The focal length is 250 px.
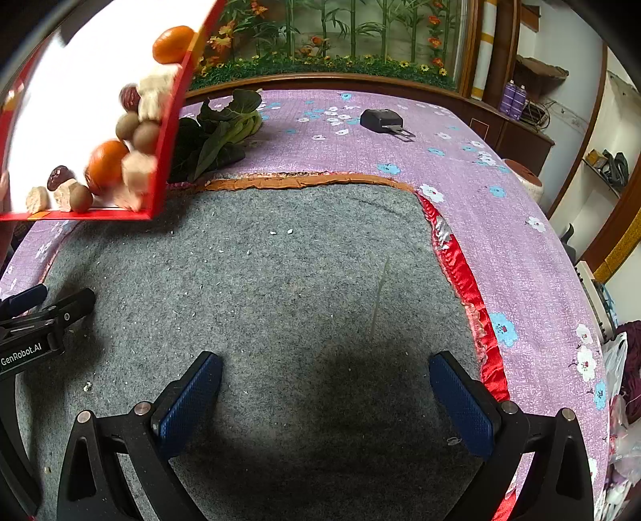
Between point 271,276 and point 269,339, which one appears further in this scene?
point 271,276

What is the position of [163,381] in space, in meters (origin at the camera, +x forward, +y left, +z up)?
(0.102, 0.083, -0.050)

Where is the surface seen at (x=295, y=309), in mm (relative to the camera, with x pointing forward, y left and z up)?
(129, 15, -12)

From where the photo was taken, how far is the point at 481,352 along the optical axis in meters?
0.110

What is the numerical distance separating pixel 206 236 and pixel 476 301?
7.24 inches

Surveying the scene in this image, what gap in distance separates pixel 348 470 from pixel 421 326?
3.14 inches

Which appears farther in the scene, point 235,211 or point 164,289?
point 235,211

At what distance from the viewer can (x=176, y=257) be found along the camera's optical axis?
15.0 centimetres

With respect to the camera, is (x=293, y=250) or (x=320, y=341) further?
(x=293, y=250)

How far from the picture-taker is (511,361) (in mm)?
109

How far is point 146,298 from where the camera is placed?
131 mm

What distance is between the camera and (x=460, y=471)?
0.249 ft

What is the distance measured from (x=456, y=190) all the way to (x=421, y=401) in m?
0.205

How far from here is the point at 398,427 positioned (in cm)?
9.3

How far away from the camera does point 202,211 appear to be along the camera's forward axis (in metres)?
0.173

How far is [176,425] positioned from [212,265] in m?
0.105

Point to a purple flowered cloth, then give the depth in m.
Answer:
(501,225), 0.179 m

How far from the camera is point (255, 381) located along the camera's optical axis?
10.6cm
